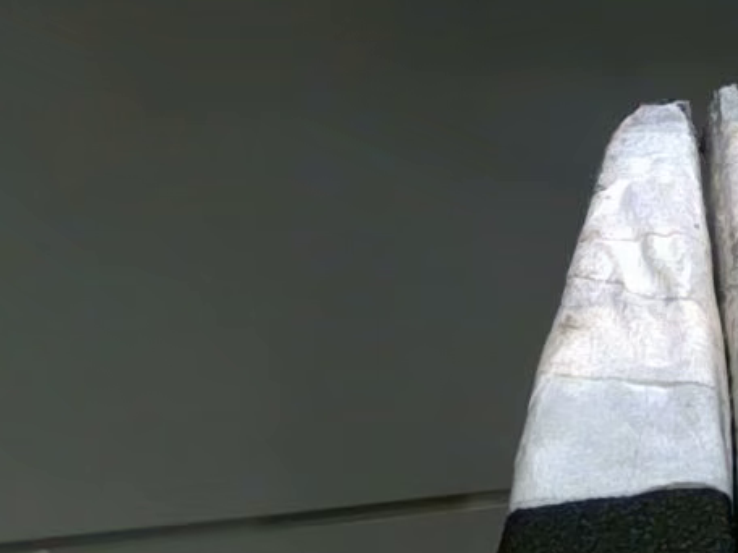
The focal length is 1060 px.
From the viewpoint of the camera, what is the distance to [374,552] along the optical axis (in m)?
0.454

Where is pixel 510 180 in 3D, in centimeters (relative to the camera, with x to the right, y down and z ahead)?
(3.7, -2.5, 27.1)

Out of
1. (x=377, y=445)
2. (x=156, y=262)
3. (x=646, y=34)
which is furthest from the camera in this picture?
(x=377, y=445)

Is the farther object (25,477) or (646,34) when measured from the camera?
(25,477)

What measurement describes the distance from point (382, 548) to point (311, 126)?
0.800 ft

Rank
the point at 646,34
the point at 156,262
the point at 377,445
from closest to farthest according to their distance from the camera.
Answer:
1. the point at 646,34
2. the point at 156,262
3. the point at 377,445

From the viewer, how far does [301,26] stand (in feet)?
0.782

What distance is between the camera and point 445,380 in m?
0.350

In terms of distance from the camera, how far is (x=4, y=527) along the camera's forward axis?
443mm

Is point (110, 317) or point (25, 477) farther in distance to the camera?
point (25, 477)

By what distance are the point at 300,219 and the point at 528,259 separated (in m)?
0.064

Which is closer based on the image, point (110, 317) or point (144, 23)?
point (144, 23)

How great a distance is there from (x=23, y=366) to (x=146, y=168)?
0.338ft

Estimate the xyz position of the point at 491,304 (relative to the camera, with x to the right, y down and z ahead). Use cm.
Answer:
(3.7, 0.8, 31.5)

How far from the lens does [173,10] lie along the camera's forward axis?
238 millimetres

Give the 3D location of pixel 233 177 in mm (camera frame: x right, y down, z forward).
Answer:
(-33, -26, 279)

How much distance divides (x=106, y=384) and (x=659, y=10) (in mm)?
217

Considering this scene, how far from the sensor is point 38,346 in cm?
34.4

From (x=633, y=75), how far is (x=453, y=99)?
0.043 metres

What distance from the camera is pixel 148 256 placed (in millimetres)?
306

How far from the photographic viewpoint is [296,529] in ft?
1.441

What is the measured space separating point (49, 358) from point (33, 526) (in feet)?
0.384

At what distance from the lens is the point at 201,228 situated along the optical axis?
29.6 centimetres
